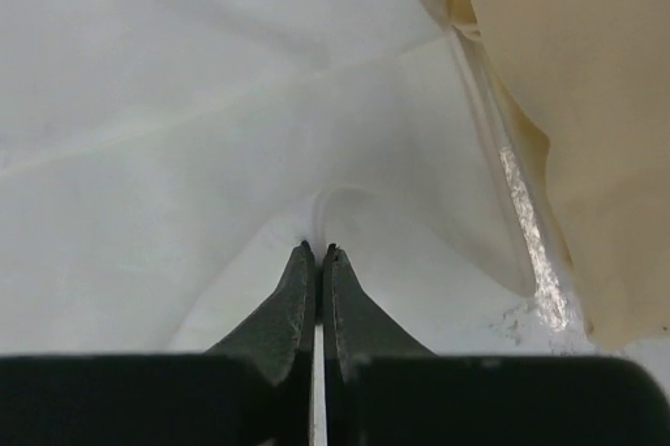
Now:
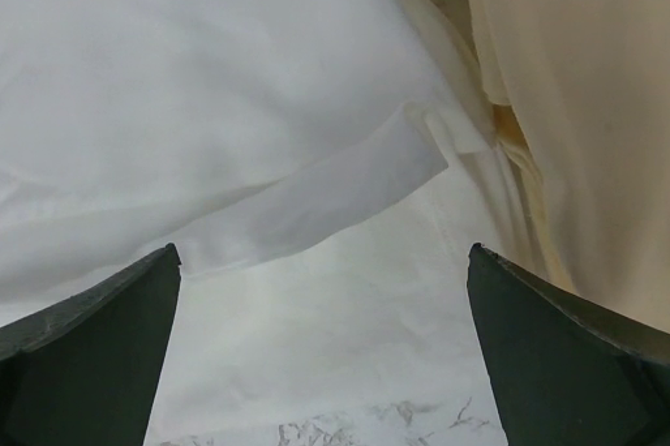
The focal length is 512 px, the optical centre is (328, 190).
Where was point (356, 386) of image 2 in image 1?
hidden
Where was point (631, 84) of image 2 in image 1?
out of view
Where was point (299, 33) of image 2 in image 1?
out of view
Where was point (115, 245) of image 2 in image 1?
[71, 190]
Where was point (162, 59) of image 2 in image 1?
out of view
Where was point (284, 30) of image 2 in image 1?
out of view
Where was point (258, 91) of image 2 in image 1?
[208, 5]
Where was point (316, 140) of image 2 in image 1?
[270, 47]
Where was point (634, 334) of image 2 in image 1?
on the gripper
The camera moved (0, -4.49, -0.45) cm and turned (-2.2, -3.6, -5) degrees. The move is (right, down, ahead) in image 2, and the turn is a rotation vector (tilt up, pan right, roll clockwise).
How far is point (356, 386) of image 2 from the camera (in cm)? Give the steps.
In image 1: hidden, so can't triangulate
Depth ≈ 21.6 cm
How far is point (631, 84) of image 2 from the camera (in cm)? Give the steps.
In image 1: out of view, so can't triangulate
Depth ≈ 12.8 cm
